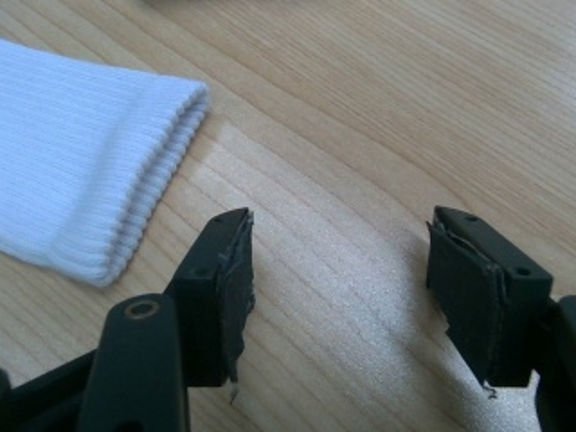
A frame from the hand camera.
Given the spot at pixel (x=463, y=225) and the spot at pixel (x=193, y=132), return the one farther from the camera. the spot at pixel (x=193, y=132)
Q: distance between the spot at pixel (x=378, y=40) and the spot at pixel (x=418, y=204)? approx. 6.8 centimeters
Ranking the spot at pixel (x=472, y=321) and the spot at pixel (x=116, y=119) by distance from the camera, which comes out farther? the spot at pixel (x=116, y=119)
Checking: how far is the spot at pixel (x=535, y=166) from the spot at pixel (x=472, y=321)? approx. 7.3 centimeters
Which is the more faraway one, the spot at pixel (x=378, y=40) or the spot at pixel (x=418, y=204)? the spot at pixel (x=378, y=40)
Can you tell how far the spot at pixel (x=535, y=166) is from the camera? approx. 12.0 centimeters
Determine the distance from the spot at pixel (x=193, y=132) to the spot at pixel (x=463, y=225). approx. 8.9 centimeters
